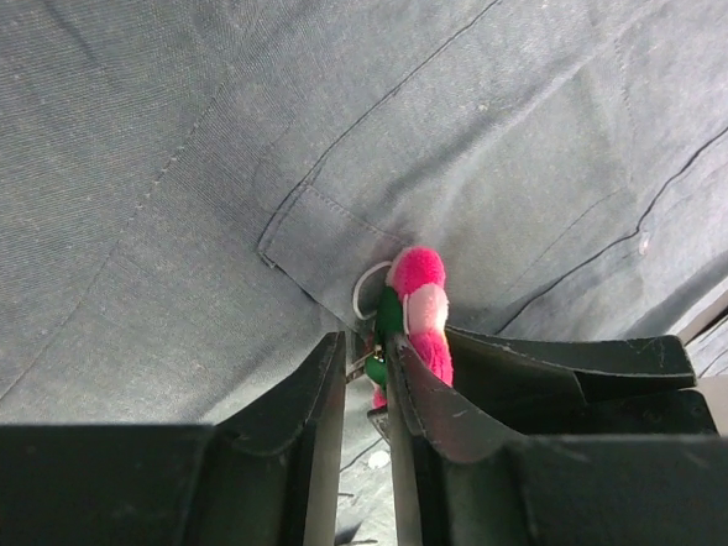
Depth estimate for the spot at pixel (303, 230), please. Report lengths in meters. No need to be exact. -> 0.14m
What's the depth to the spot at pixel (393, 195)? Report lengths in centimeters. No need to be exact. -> 15cm
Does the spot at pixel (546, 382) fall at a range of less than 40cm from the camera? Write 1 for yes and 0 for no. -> 1
